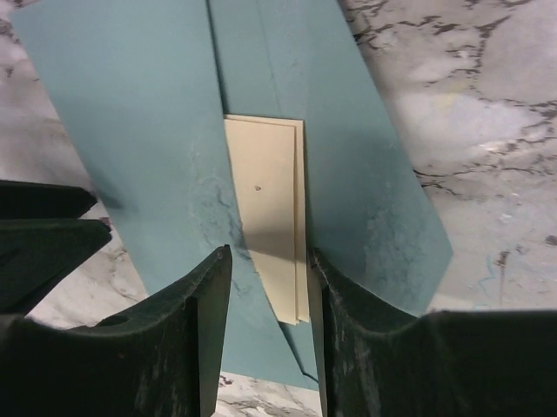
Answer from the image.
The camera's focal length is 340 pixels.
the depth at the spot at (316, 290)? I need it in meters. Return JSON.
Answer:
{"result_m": 0.113}
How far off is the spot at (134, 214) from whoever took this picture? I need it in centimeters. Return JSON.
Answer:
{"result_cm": 18.2}
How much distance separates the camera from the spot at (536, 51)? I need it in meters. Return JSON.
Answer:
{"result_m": 0.091}
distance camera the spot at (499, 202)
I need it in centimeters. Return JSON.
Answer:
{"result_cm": 11.4}
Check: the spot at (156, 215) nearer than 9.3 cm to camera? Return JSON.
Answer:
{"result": false}
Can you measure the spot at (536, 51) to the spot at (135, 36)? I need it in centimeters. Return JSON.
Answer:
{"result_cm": 13.2}
